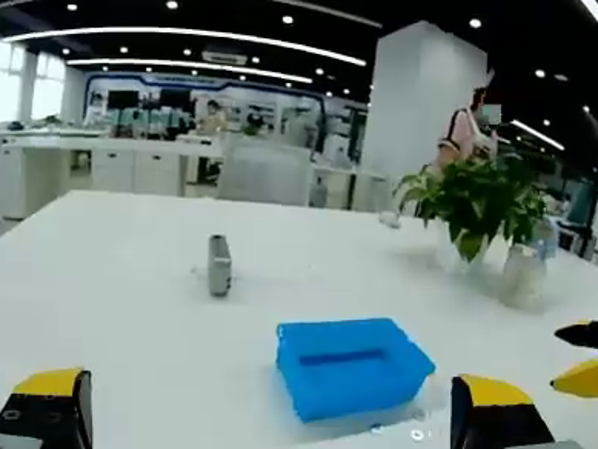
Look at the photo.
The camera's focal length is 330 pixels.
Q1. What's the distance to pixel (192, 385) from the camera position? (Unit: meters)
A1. Approx. 0.321 m.

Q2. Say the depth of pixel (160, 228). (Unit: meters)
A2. Approx. 0.767 m.

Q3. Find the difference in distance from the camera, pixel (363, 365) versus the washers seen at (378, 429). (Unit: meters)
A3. Approx. 0.105 m.

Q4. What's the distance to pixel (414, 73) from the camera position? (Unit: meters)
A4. Approx. 3.327 m.

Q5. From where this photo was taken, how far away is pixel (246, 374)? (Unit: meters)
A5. Approx. 0.357 m.

